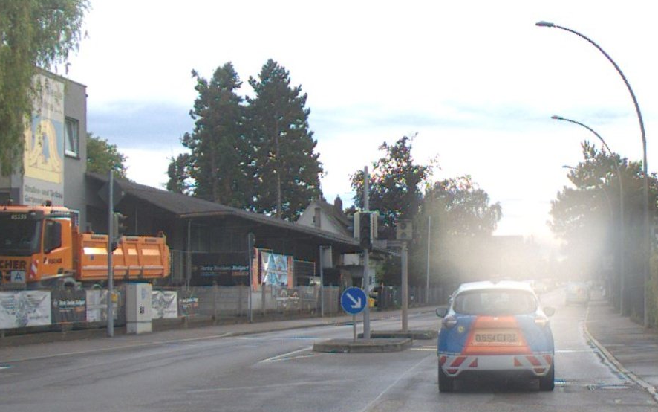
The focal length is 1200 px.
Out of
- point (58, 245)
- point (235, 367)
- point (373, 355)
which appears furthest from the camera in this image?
point (58, 245)

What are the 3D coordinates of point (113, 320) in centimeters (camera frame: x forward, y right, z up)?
(3295, -575, -294)

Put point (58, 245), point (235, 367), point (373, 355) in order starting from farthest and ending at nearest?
point (58, 245) → point (373, 355) → point (235, 367)

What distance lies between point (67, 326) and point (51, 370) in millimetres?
10537

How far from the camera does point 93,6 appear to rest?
29.8 meters

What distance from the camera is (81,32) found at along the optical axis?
1193 inches

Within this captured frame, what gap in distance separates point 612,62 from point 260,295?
19224 mm

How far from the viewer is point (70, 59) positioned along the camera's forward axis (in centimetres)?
2910

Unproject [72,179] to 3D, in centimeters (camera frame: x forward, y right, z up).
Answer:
(4406, -906, 85)

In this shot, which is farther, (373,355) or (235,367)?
(373,355)

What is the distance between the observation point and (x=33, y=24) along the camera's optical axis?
86.5ft

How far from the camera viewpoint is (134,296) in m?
34.8

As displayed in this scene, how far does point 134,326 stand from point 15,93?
9530 millimetres

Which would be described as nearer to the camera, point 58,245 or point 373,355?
point 373,355

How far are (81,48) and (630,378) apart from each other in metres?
17.3

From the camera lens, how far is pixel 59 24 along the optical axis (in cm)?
2933

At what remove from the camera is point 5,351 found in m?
25.8

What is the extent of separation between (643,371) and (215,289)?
82.5 ft

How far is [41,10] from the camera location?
29.3 meters

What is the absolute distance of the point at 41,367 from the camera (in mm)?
21719

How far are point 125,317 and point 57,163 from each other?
7.57m

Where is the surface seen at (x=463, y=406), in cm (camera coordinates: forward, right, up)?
(1466, 165, -236)
